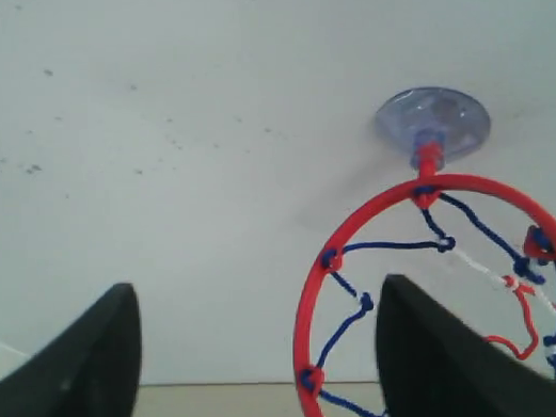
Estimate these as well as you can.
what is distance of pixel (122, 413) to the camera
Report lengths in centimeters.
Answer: 10.8cm
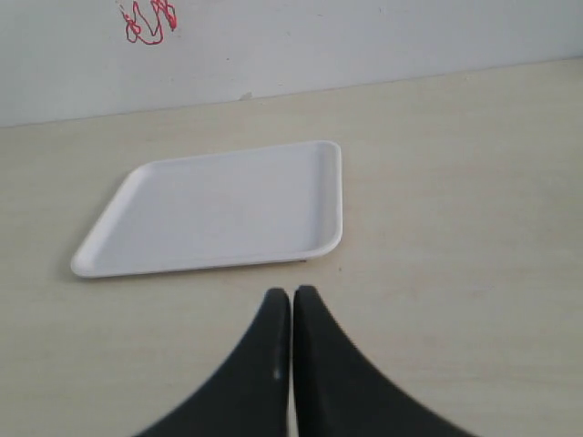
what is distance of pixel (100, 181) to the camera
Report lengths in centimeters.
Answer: 57.6cm
